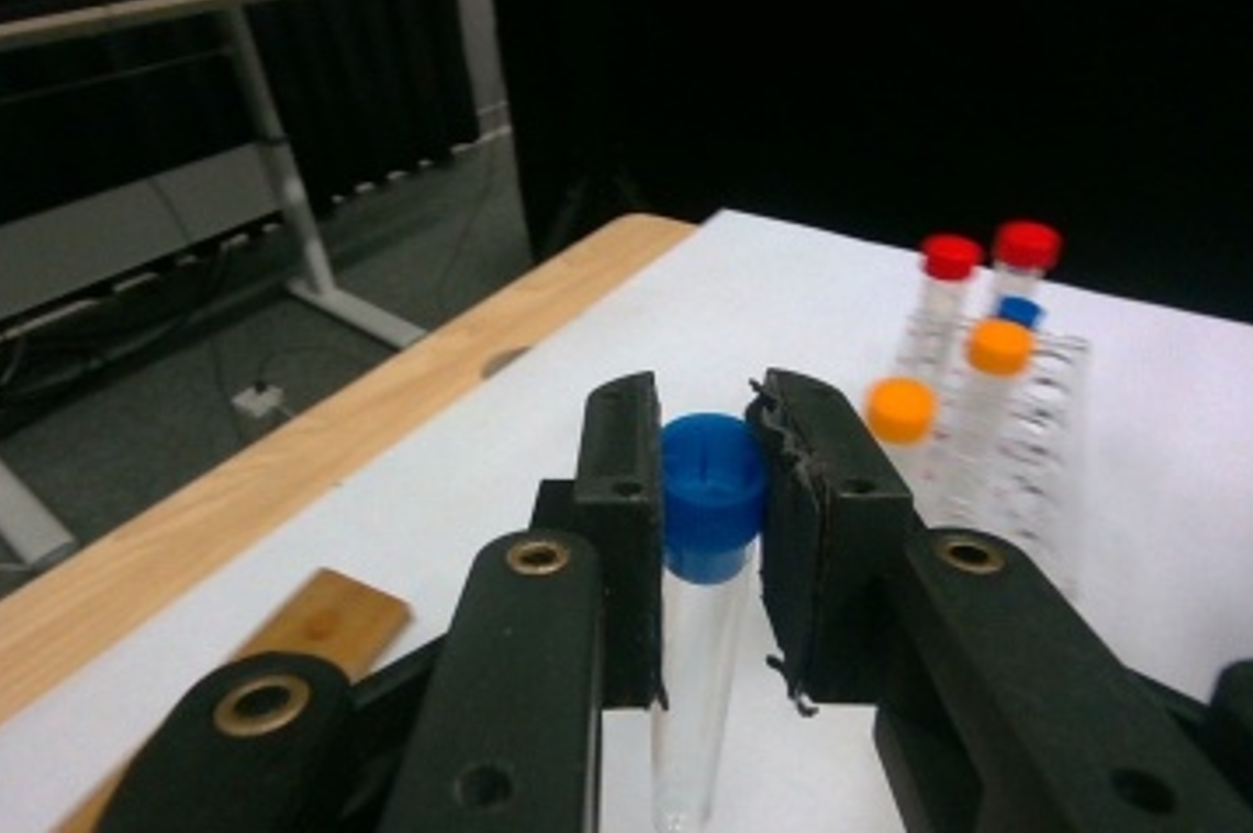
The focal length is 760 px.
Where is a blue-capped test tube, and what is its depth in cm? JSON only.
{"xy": [712, 456], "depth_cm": 9.3}
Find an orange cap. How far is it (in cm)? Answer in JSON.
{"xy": [901, 400], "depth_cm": 23.4}
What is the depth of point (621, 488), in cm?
7.5
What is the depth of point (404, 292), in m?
1.833
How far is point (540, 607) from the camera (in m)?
0.062
